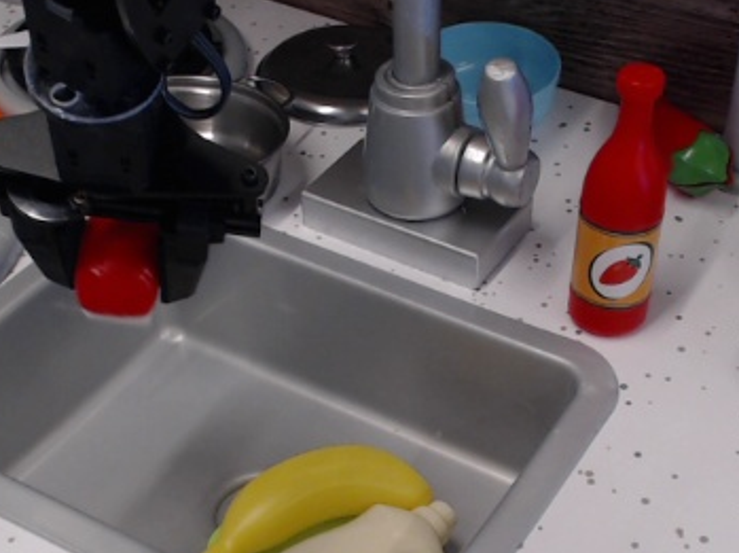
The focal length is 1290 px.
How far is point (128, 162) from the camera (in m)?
0.403
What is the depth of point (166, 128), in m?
0.430
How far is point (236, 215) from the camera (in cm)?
44.1
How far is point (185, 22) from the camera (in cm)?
36.7
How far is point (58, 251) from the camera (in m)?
0.461
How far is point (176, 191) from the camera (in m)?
0.420
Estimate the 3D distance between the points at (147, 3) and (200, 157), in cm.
9.0
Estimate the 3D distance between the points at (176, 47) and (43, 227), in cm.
9.7
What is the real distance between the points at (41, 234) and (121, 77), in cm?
9.1
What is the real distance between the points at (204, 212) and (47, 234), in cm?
5.5
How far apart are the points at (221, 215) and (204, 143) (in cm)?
2.5
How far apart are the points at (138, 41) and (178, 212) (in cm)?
9.7
